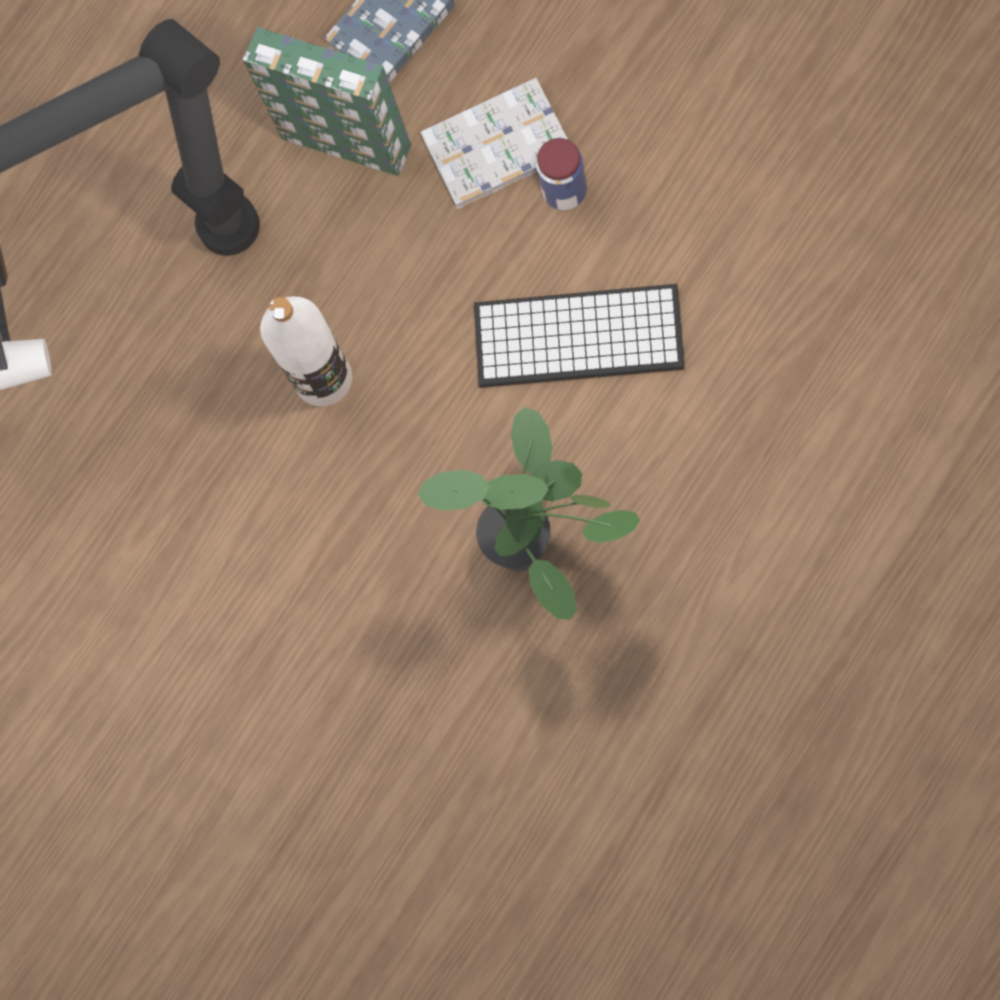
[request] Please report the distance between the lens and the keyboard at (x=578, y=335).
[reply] 3.13 meters.
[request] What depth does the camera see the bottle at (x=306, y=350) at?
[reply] 2.94 meters.
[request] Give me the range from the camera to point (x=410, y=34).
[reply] 3.27 meters.
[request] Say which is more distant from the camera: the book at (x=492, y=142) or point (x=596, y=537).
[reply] The book at (x=492, y=142).
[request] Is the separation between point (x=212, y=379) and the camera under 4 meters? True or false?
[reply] True.
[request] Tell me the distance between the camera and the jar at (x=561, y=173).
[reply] 3.09 meters.
